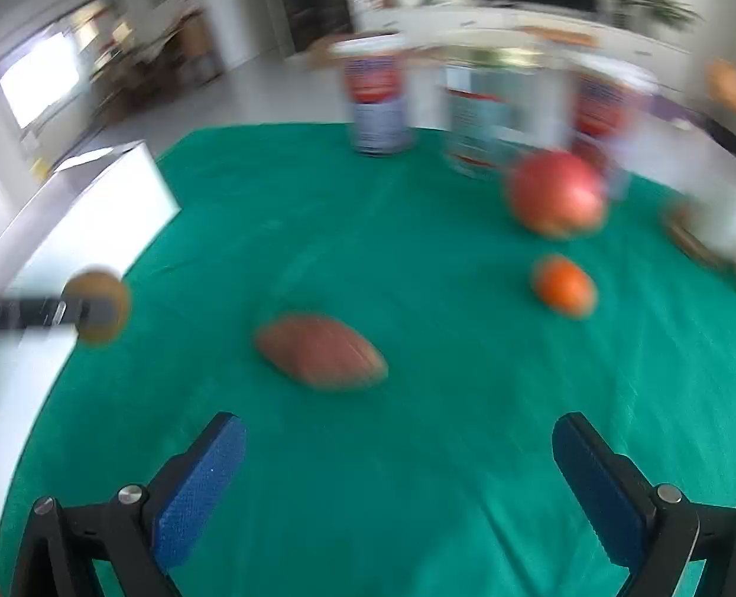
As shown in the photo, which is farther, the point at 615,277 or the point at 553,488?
the point at 615,277

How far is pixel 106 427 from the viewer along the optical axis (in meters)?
0.204

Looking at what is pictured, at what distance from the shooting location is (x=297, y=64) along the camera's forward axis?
2634 millimetres

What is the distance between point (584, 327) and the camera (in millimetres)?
188

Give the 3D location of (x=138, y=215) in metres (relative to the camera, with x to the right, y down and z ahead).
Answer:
(-0.245, -0.089, 0.326)

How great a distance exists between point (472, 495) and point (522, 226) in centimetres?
18.9

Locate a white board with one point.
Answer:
(72, 234)

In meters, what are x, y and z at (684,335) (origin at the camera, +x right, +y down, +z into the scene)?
(0.201, 0.022, 0.167)

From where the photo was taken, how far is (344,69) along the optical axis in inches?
10.93

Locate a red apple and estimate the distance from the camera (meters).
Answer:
[558, 195], 0.198 meters

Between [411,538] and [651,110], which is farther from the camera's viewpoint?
[651,110]

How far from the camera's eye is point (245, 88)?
2.480m

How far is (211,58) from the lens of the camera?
10.048 feet

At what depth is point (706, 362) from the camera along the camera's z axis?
151 mm

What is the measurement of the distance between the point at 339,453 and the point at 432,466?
0.047m

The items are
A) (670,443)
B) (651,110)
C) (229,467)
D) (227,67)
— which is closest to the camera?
(229,467)

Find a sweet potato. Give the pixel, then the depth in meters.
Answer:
(323, 351), 0.174 meters

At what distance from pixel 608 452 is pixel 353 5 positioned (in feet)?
9.944

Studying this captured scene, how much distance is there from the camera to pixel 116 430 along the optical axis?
201 mm

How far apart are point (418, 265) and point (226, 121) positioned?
91.39 inches
